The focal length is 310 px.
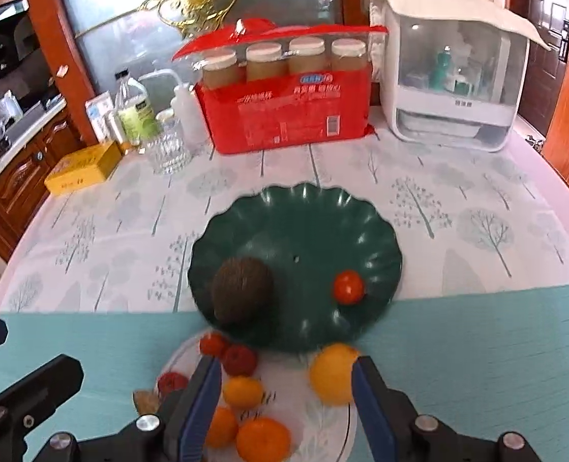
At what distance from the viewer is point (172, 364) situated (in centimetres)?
29.2

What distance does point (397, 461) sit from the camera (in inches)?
2.27

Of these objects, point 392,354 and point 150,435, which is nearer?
point 150,435

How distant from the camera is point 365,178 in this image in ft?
1.543

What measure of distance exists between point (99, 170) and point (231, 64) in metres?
0.358

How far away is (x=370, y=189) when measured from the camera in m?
0.449

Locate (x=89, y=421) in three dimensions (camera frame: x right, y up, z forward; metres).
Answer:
(-0.221, -0.201, 0.247)

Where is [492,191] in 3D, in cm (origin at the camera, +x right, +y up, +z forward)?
(33.9, 7.9, 42.7)

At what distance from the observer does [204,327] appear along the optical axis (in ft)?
1.053

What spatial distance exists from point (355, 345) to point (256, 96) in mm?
391

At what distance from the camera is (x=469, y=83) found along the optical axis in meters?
0.425

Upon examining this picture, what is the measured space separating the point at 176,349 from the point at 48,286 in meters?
0.291

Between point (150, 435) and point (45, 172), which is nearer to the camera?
point (150, 435)

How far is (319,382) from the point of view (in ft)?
0.763

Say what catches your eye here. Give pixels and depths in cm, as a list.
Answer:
- green plate [310, 217]: 40.6 cm

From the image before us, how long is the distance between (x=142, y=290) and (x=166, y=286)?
0.035 metres

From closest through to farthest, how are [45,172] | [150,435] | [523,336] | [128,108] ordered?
[150,435] < [523,336] < [128,108] < [45,172]

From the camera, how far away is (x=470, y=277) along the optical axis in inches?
12.76
